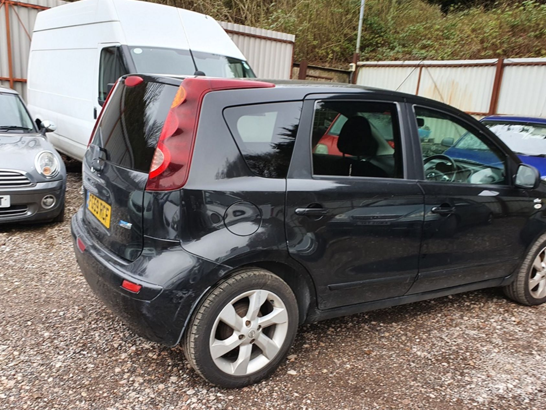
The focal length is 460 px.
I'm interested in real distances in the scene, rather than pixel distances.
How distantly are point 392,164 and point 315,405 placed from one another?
1553 mm

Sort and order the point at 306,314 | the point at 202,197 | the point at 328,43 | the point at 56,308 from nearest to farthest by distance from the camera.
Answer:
the point at 202,197
the point at 306,314
the point at 56,308
the point at 328,43

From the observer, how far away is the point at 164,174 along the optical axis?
7.75ft

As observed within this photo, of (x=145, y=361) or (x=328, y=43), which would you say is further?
(x=328, y=43)

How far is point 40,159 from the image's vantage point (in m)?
5.19

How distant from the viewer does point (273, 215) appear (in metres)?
2.53

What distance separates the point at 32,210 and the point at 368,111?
390 centimetres

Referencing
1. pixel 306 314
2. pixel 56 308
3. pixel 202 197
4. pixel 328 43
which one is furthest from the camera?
pixel 328 43

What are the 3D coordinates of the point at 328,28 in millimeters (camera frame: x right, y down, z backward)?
(1848, -5877, -15516)

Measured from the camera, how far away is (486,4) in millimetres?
18135

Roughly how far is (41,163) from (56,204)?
0.48m

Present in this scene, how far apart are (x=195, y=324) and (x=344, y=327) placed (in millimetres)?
1402

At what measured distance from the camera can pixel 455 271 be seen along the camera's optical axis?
3.38m

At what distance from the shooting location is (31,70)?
28.5 feet

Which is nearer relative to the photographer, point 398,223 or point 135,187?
point 135,187

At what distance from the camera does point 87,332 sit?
3.16m

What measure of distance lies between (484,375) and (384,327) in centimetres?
76

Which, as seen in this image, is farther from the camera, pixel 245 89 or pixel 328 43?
pixel 328 43

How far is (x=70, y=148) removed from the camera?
740 centimetres

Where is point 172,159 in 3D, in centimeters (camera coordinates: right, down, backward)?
(-51, -23, -236)

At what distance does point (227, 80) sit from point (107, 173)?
90cm

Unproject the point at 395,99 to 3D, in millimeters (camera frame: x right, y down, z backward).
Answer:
(815, -698, -3073)

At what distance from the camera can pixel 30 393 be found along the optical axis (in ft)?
8.28
